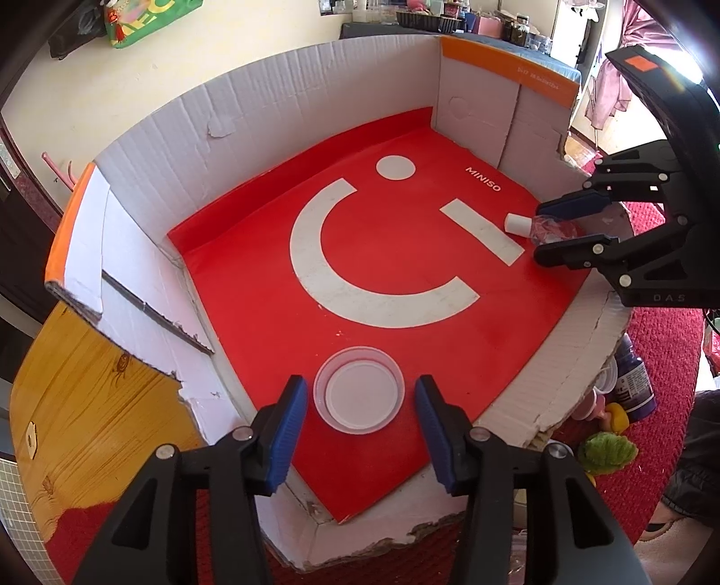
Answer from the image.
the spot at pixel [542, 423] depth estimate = 8.6 centimetres.
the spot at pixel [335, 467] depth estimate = 11.3 centimetres.
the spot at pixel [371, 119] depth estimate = 18.8 centimetres.
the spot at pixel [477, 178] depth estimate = 19.5 centimetres.
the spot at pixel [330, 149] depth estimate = 18.8 centimetres.
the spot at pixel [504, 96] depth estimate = 14.4 centimetres.
